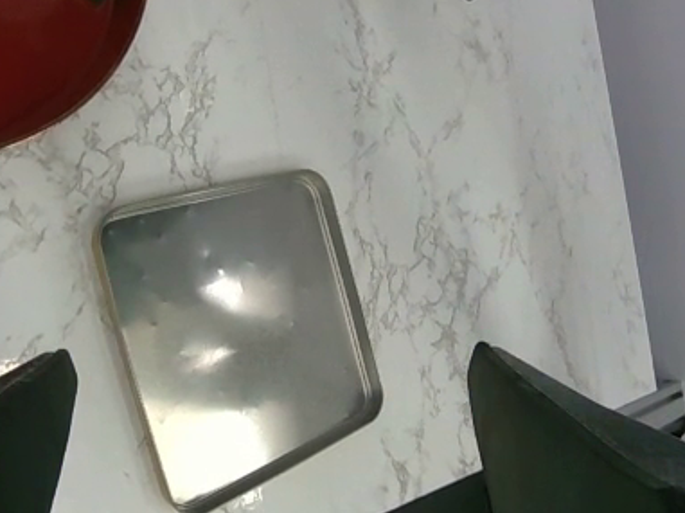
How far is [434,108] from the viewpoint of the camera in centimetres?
62.3

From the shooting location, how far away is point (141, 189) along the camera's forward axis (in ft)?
1.36

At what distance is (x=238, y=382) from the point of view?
441 millimetres

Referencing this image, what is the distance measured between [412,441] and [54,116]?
0.35 metres

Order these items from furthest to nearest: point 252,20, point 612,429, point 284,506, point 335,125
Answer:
point 335,125, point 252,20, point 284,506, point 612,429

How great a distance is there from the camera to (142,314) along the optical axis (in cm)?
40.2

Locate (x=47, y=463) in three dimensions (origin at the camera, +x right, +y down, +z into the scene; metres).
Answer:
(-0.056, 0.039, 0.127)

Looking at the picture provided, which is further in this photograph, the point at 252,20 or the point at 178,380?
the point at 252,20

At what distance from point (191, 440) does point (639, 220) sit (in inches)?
26.92

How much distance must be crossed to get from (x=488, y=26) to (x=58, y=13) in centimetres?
44.2

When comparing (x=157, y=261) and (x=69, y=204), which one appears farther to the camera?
(x=157, y=261)

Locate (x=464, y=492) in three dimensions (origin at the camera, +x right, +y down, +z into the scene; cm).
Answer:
(9.9, 19.2, 58.0)

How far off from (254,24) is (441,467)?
36.7cm

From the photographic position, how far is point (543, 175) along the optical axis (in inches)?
28.93

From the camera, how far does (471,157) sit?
0.65 metres

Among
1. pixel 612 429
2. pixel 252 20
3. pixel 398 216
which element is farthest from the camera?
pixel 398 216

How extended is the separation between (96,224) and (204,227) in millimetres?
72

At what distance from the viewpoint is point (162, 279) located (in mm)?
414

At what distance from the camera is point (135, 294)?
400mm

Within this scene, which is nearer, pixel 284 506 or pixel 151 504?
pixel 151 504

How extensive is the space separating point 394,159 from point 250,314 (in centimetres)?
19.6

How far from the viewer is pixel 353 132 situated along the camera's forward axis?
1.801 feet

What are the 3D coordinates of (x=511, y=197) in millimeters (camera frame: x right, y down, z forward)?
(159, -56, 688)
